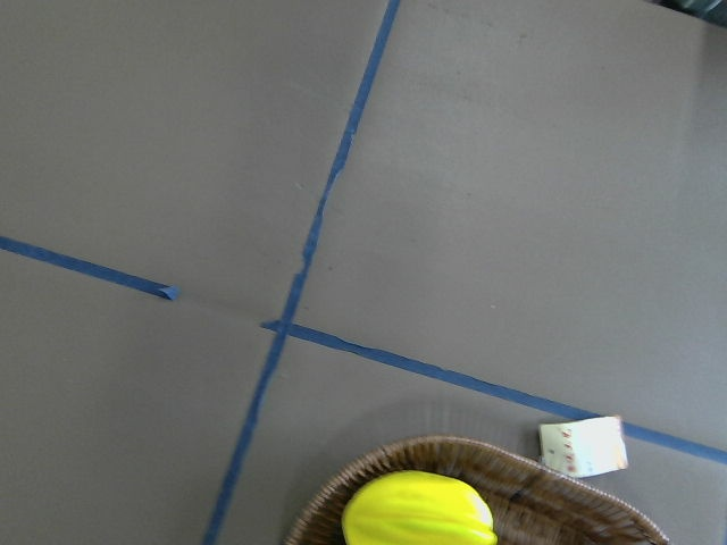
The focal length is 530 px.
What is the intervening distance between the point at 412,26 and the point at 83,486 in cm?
47.2

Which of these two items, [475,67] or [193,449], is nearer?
[193,449]

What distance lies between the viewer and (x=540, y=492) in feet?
1.28

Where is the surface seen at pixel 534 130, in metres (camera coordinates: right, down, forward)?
(0.153, -0.127, 0.474)

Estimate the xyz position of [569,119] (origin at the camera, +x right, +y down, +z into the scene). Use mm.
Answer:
(187, -138, 479)

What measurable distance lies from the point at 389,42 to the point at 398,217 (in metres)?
0.16

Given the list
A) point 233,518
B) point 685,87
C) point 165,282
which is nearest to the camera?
point 233,518

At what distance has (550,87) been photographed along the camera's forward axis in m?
0.48

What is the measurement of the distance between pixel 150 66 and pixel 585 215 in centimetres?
40.2

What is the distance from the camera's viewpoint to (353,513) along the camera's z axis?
1.173ft

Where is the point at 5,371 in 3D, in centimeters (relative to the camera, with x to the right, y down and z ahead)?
(-27.7, 7.8, 40.2)

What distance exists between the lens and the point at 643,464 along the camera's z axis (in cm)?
43.0

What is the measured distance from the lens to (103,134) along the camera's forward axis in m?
0.44

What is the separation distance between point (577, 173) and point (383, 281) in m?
0.20

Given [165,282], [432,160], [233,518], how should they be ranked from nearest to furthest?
1. [233,518]
2. [165,282]
3. [432,160]

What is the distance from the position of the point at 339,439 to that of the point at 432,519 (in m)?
0.10

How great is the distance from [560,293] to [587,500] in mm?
163

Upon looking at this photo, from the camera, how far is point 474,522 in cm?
34.9

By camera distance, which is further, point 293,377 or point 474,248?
point 474,248

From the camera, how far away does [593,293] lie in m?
0.45

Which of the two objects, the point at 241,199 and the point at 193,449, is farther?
the point at 241,199

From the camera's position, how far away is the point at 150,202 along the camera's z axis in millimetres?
434

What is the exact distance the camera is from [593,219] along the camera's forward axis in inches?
18.28
